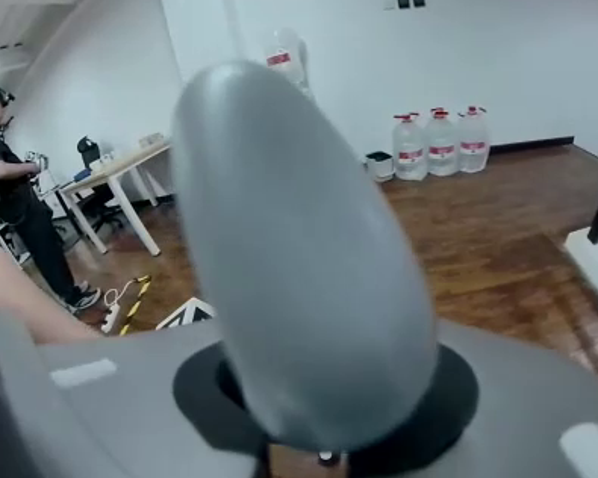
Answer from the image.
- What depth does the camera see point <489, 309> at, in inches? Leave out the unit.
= 30.0
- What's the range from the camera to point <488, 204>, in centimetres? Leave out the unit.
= 117.6
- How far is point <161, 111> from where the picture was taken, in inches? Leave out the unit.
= 77.2
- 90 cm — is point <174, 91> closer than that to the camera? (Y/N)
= N
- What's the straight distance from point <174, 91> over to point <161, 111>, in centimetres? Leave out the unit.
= 28.8
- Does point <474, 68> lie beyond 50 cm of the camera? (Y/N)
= Y
